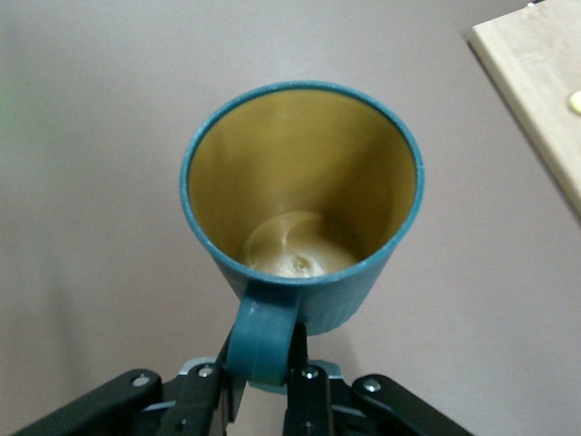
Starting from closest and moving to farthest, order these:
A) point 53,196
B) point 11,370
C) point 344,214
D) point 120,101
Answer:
point 344,214, point 11,370, point 53,196, point 120,101

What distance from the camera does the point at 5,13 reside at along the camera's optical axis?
1.408 ft

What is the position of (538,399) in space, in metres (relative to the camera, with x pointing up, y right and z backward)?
(-0.136, 0.185, -0.268)

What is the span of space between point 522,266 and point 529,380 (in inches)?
3.42

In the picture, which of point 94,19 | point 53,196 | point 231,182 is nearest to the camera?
point 231,182

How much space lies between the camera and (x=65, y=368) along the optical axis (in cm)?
30.6

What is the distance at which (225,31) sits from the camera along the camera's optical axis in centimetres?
39.3

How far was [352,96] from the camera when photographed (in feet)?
0.45

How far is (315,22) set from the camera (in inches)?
15.19

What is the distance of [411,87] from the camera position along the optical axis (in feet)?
1.16

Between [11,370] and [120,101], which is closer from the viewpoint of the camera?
[11,370]

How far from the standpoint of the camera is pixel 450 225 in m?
0.31

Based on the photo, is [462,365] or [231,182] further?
[462,365]

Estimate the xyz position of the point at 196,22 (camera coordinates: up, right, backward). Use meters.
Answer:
(0.216, -0.103, -0.400)

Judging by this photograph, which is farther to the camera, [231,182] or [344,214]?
[344,214]

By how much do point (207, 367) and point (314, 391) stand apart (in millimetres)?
37

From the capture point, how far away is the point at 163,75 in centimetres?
38.4

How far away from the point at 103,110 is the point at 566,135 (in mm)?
443

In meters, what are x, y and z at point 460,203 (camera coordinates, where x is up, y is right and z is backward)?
(0.013, 0.148, -0.316)

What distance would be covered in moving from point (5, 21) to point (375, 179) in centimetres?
50.3

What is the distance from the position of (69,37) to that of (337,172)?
0.41 meters

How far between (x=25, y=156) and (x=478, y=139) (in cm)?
44.5

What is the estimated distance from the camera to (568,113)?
32.1cm
